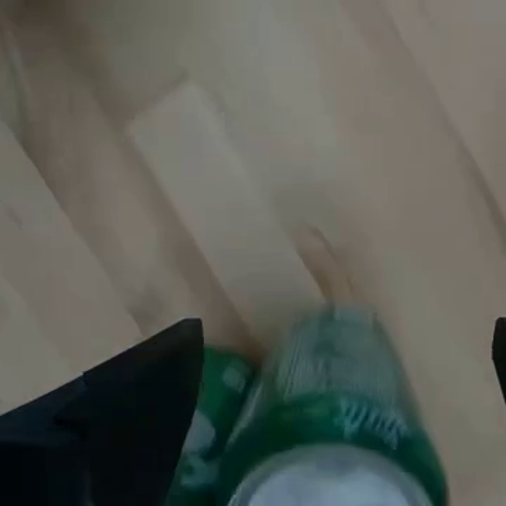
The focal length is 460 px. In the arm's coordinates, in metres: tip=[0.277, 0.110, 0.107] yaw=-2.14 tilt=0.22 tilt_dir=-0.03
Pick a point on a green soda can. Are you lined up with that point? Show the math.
Green soda can: at (331, 447)
Spot straight below the gripper: (346, 253)
Error right in the picture ~ -0.002 m
Error up in the picture ~ -0.027 m
Picture right, in the arm's axes = (cos(yaw), sin(yaw)) = (cos(-2.14), sin(-2.14)) = (-0.539, -0.842)
Picture up, in the arm's axes = (-sin(yaw), cos(yaw)) = (0.842, -0.539)
Move = error right * picture right + error up * picture up = -0.002 * (-0.539, -0.842) + (-0.027) * (0.842, -0.539) = (-0.022, 0.016) m
Goal = tip + move = (0.277, 0.110) + (-0.022, 0.016) = (0.255, 0.126) m
Distance to move = sqrt((-0.022)**2 + 0.016**2) = 0.027 m
Lined up (within 0.02 m)? 0.027 >= 0.02, so no
